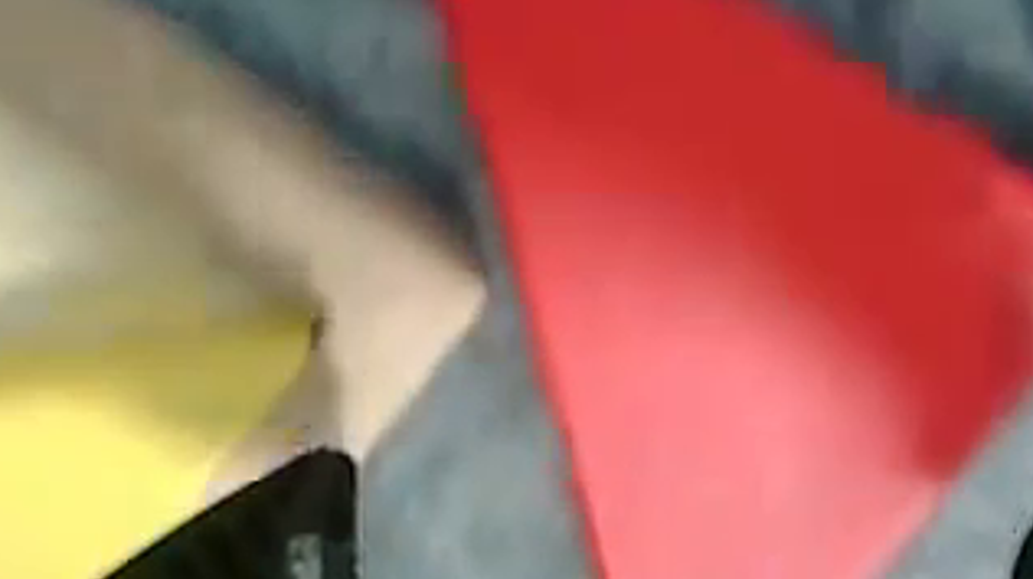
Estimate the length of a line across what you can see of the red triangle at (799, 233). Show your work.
Actual span ≈ 4.1 cm
Edge pixels: (527, 310), (1027, 169)
Span in pixels = √((1027 − 527)² + (310 − 169)²) = 520 px
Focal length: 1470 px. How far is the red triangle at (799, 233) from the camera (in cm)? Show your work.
Depth = focal length × actual span / span in pixels = 1470 × 4.1 / 520 = 11.6 cm
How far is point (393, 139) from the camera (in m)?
0.125
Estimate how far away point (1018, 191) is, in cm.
11.7
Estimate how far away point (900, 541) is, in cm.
14.0
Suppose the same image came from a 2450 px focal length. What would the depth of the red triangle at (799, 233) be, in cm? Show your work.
Depth = focal length × actual span / span in pixels = 2450 × 4.1 / 520 = 19.3 cm
